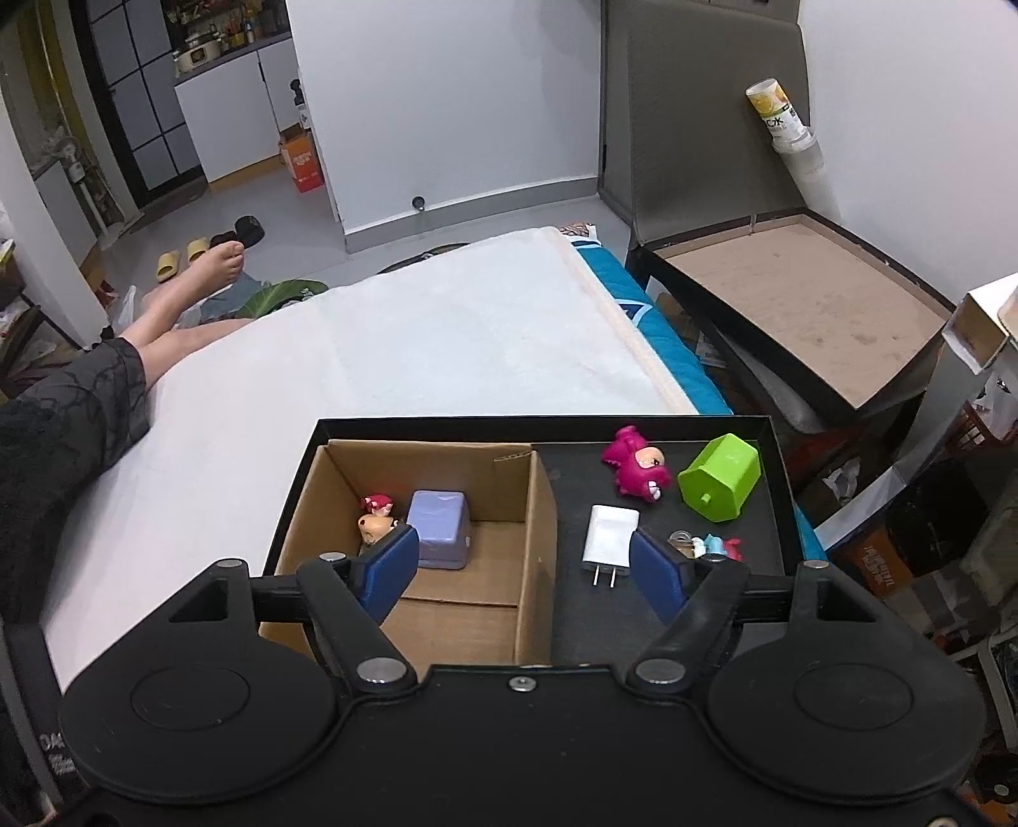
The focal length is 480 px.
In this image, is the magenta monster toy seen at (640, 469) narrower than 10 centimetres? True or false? True
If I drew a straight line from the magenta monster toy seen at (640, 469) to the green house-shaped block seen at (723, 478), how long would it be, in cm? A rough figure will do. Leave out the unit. 6
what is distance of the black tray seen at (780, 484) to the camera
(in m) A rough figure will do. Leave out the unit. 0.35
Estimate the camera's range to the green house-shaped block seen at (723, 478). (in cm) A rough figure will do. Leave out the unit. 32
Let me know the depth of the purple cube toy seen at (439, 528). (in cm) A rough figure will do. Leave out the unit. 32
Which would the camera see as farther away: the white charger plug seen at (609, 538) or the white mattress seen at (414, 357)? white mattress
